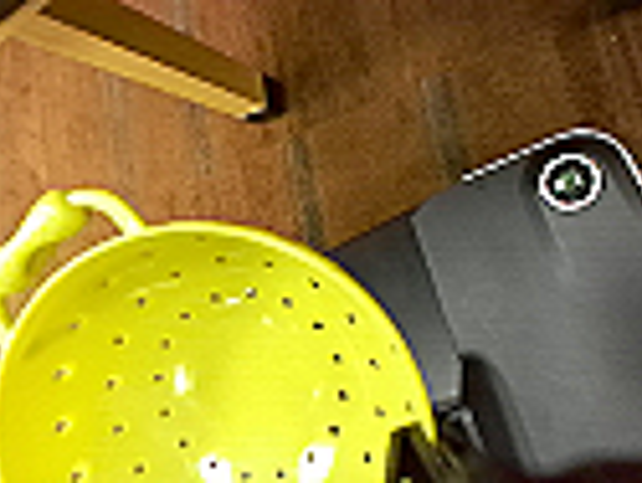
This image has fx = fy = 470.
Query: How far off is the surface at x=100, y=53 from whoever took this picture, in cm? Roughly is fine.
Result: roughly 70 cm
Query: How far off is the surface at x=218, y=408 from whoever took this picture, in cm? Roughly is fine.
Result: roughly 17 cm
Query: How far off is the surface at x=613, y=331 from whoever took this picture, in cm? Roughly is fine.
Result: roughly 40 cm
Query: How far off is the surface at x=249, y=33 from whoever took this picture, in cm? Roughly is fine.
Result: roughly 106 cm
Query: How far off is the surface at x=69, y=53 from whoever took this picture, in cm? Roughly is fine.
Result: roughly 68 cm
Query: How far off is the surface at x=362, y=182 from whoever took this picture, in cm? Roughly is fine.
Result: roughly 89 cm
